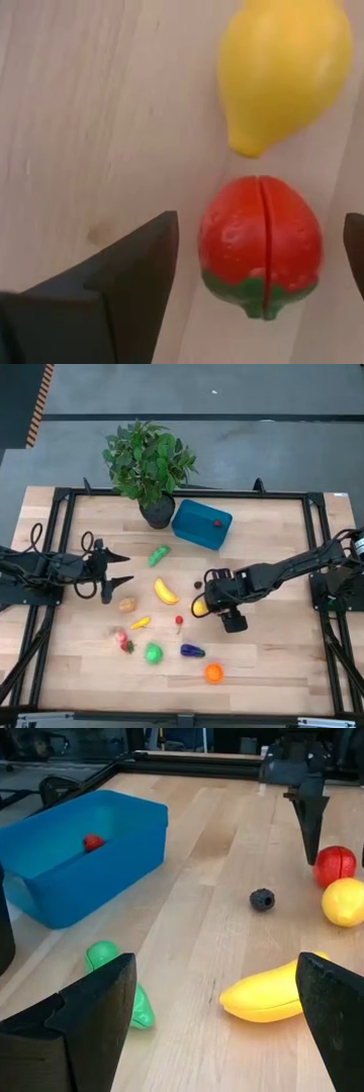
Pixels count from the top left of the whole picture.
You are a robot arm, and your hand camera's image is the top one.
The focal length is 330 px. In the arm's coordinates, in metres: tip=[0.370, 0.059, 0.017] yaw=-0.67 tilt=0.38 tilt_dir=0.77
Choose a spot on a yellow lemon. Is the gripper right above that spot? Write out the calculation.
Yellow lemon: at (284, 69)
Going straight down, the gripper lands at: (259, 236)
Gap right in the image ≈ 0.006 m
Gap up in the image ≈ 0.051 m
Image right, in the arm's axes = (cos(yaw), sin(yaw)) = (cos(-0.67), sin(-0.67)) = (0.784, -0.621)
Image up, in the arm's axes = (-sin(yaw), cos(yaw)) = (0.621, 0.784)
Move = gap right × image right + gap up × image up = 0.006 × (0.784, -0.621) + 0.051 × (0.621, 0.784) = (0.036, 0.036) m
Goal = tip + move = (0.370, 0.059) + (0.036, 0.036) = (0.406, 0.095) m
Distance to move = √(0.036² + 0.036²) = 0.051 m
Lined up (within 0.02 m)? 0.051 ≥ 0.02, so no
